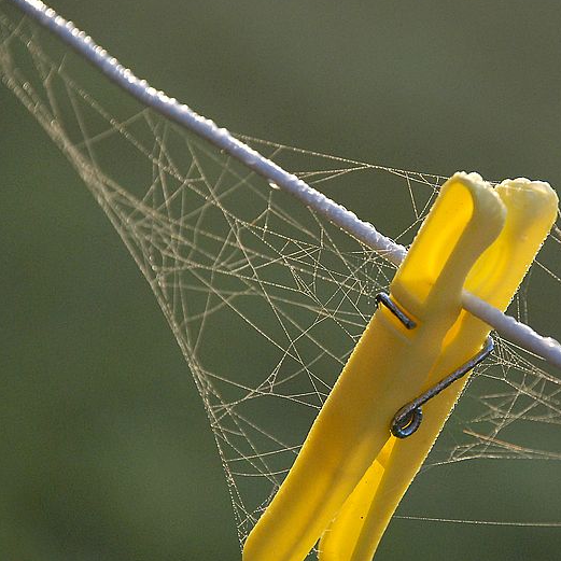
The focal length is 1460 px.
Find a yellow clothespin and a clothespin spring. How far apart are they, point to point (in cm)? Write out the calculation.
Yellow clothespin: pixel (401, 379), depth ≈ 22.8 cm
Clothespin spring: pixel (415, 407), depth ≈ 23.2 cm
Gap across the image ≈ 0.5 cm
Depth gap = 23.2 - 22.8 = 0.4 cm
Straight-line distance = √(gap across the image² + depth gap²) = √(0.5² + 0.4²) = 0.6 cm
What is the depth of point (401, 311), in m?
0.222
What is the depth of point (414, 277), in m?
0.220
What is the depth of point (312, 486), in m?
0.239
